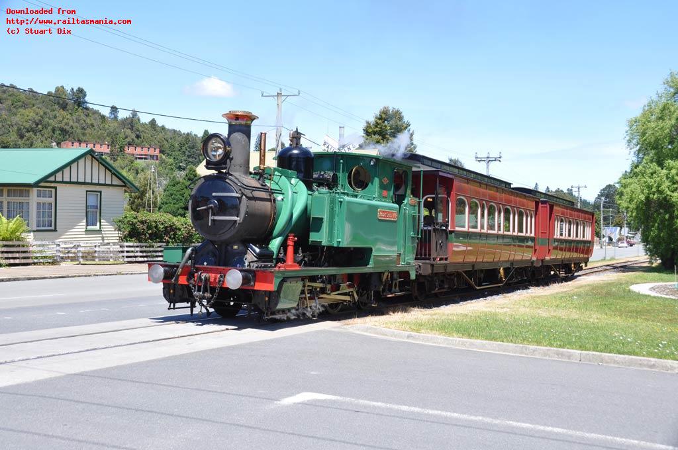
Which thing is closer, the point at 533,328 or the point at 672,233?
the point at 533,328

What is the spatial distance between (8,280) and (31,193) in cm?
835

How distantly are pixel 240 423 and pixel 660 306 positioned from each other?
1328 centimetres

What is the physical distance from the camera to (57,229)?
2883 centimetres

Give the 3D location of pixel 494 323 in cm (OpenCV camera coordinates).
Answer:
(270, 172, 1185)

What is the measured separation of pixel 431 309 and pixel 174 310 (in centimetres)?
561

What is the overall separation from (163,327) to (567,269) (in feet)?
73.1

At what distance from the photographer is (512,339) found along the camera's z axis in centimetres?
1018

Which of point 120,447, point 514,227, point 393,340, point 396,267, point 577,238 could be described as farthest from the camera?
point 577,238

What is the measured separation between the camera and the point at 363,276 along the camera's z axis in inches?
534

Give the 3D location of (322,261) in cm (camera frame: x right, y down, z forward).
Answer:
(-29, 65, 1237)

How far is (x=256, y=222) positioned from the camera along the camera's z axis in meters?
10.9

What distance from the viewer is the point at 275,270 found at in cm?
1041

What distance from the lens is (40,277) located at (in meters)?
21.2

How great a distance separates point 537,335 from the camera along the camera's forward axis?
34.4 feet

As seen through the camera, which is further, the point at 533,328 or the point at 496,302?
the point at 496,302

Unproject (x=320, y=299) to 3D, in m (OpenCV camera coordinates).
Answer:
(-0.34, 1.34, 12.31)

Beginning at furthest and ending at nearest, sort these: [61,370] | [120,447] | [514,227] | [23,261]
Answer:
[23,261] → [514,227] → [61,370] → [120,447]

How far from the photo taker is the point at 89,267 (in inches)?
1017

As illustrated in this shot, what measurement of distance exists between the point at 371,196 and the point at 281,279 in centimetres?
299

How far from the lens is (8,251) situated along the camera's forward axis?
970 inches

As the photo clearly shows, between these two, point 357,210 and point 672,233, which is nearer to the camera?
point 357,210

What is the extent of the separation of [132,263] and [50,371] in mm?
22276
